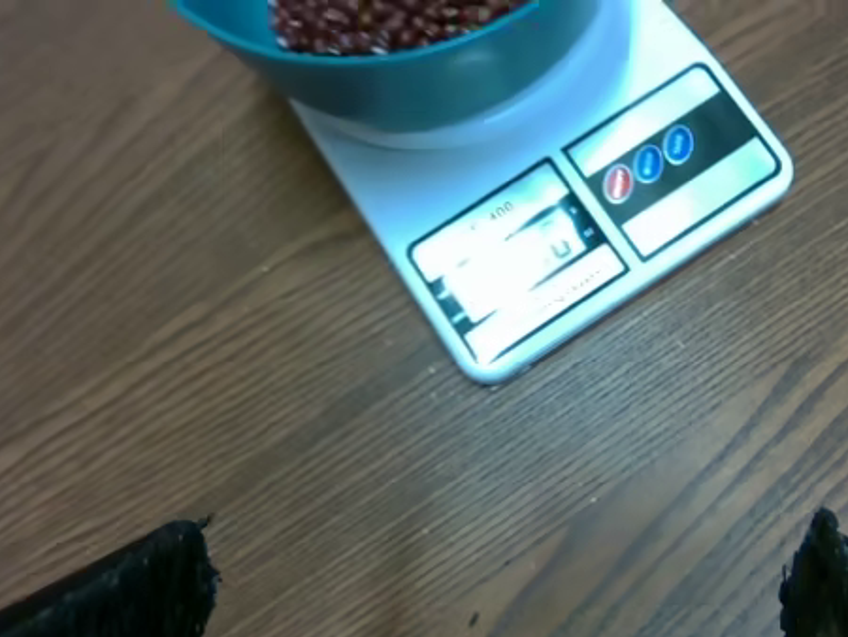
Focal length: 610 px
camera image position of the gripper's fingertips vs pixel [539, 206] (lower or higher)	lower
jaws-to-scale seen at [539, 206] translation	right by 1.1 cm, up by 1.4 cm, forward by 16.8 cm
